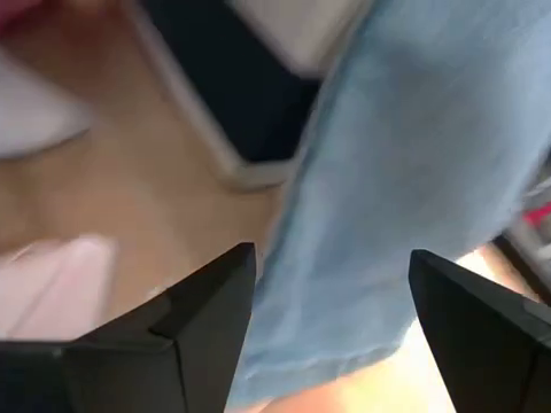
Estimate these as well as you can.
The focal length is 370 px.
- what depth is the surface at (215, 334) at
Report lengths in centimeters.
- The surface at (215, 334) sits about 7.2 cm away.
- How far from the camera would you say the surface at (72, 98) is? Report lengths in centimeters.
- Close to 20.1 cm.
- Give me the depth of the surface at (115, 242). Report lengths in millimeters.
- Approximately 168 mm.
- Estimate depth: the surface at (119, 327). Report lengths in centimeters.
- The depth is 6.1 cm.
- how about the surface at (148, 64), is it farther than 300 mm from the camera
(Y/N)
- N
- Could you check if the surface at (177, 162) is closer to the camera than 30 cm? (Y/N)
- Y
